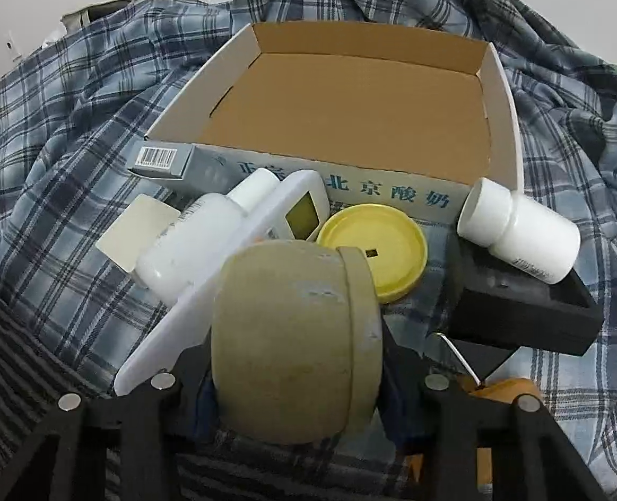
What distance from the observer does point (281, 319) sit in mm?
83

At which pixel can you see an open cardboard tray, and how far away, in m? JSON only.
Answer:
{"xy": [350, 116], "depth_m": 0.243}

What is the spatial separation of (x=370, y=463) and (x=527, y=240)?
0.378 ft

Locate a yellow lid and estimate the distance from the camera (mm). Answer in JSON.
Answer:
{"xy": [374, 248], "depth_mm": 167}

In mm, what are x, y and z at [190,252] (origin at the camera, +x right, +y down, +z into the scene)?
(-55, 1, 145)

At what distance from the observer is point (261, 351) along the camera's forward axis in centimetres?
8.1

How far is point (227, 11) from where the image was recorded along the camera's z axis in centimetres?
30.7

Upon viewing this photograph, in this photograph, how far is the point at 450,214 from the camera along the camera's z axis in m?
0.169

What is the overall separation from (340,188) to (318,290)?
0.333 ft

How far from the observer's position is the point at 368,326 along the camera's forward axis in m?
0.083

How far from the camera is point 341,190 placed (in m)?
0.179

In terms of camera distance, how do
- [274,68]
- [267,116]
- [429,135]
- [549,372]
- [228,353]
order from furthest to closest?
[274,68] > [267,116] > [429,135] > [549,372] > [228,353]

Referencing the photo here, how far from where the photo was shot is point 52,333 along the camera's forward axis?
0.162 m

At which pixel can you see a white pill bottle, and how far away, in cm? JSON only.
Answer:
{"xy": [520, 235], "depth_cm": 11.8}

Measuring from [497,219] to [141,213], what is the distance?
19.3 centimetres

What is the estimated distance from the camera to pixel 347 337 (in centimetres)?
8.2

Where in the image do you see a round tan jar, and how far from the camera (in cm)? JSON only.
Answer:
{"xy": [292, 344], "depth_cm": 8.1}

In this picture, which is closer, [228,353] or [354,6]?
[228,353]

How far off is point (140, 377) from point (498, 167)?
8.77 inches

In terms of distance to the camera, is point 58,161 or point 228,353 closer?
point 228,353

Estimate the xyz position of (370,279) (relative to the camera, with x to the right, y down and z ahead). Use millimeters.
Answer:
(18, 8, 92)

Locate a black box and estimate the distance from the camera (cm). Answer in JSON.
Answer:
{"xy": [520, 312], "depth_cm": 10.0}
